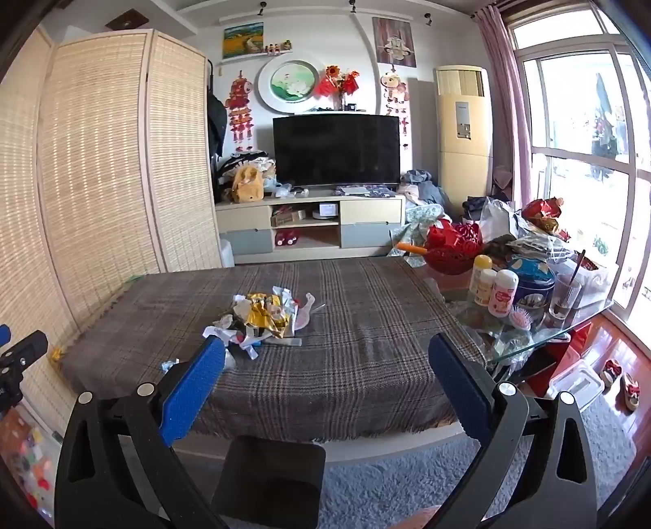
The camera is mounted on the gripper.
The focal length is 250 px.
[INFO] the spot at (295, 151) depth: 1922 mm.
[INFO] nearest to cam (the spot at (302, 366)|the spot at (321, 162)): The spot at (302, 366).
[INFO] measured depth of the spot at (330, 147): 1933 mm.
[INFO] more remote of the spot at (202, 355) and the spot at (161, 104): The spot at (161, 104).
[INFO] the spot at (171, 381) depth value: 74 mm.
